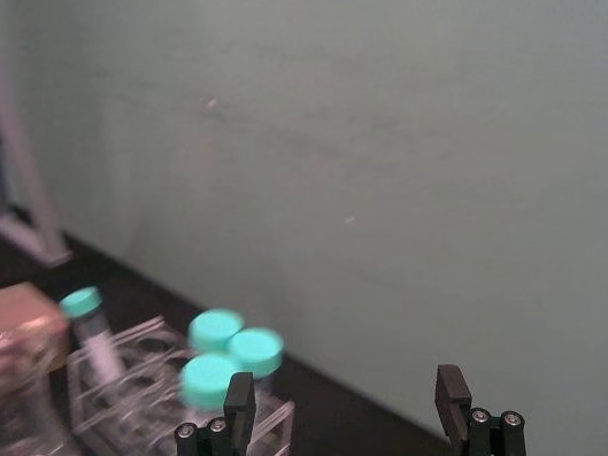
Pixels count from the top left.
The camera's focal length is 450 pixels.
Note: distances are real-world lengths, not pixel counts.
how far apart the point at (168, 134) and the point at (321, 248)
A rough figure will do. Don't use digits. sixteen inches
Check whether the point at (281, 443) lies at a greater depth than the point at (607, 422). no
How far would I have to move to get from the point at (383, 303) to the point at (116, 63) in a straight line? A rough figure will do. Don't use digits. twenty-nine inches
Camera-wise, the point at (383, 303) or the point at (116, 63), which is closer? the point at (383, 303)
When you look at this photo, can you tell me which of the two, the point at (168, 134) or the point at (124, 233), is positioned farther away from the camera that took it? the point at (124, 233)
From the point at (124, 233), how far is the point at (281, 443)? A rough figure will do. Don't use digits. thirty-five inches
What's the depth of the point at (321, 248) in this frame? A rough figure will do. Don't use digits. thirty-one inches
